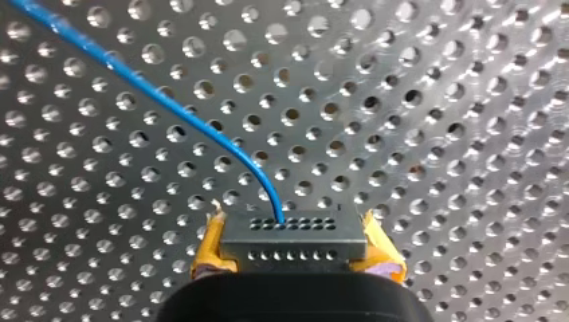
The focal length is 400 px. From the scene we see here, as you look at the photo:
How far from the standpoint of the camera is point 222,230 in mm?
134

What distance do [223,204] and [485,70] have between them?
14.9cm

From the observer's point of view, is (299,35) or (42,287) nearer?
(299,35)

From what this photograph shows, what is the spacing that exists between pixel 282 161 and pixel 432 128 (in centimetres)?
7.8

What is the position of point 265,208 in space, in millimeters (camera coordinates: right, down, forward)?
(-12, 20, 225)

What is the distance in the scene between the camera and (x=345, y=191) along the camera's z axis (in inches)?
8.62

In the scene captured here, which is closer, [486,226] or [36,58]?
[36,58]

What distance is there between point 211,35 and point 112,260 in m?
0.14

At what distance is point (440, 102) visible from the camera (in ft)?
0.65

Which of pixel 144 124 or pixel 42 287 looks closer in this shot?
pixel 144 124

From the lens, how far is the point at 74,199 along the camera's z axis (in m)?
0.23

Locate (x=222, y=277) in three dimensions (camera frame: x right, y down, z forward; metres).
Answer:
(-0.014, 0.023, 0.089)

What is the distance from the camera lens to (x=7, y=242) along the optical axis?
0.24 metres

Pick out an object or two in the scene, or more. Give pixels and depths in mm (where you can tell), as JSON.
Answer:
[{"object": "connector", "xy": [293, 232], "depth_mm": 125}, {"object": "blue cable", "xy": [168, 103]}]

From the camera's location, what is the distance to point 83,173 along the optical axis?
0.22 meters

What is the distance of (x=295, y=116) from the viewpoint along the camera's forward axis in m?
0.21

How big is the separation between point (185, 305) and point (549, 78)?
197 mm

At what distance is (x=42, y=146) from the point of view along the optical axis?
21.5 centimetres
